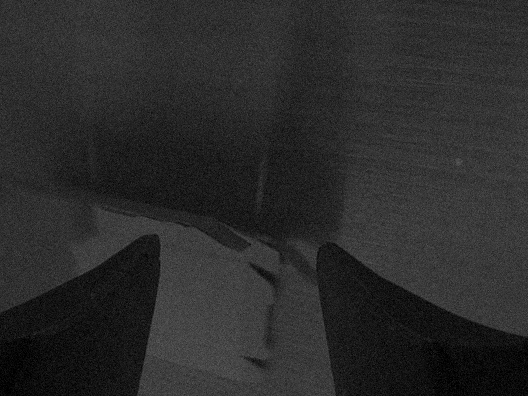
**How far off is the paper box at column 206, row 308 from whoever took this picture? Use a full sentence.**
Along the camera's viewing axis, the paper box at column 206, row 308 is 32.0 cm out.

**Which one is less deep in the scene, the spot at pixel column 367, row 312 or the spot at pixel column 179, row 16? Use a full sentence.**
Comparing how far the spot at pixel column 367, row 312 and the spot at pixel column 179, row 16 are from the camera, the nearer is the spot at pixel column 367, row 312.

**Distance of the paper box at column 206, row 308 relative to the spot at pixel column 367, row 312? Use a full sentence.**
The vector from the spot at pixel column 367, row 312 to the paper box at column 206, row 308 has a length of 24.7 cm.

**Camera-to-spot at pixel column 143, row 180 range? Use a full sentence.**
From the viewpoint of this photo, the spot at pixel column 143, row 180 is 30.2 cm away.

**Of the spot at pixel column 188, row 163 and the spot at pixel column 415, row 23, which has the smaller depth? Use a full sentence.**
When the spot at pixel column 188, row 163 and the spot at pixel column 415, row 23 are compared by distance to the camera, the closer is the spot at pixel column 415, row 23.

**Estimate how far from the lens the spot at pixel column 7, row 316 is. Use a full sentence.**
The camera sees the spot at pixel column 7, row 316 at a depth of 7.9 cm.

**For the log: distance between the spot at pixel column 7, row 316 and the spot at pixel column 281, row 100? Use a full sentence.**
The distance from the spot at pixel column 7, row 316 to the spot at pixel column 281, row 100 is 20.5 cm.

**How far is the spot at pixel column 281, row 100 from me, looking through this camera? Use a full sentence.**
The spot at pixel column 281, row 100 sits 25.7 cm from the camera.

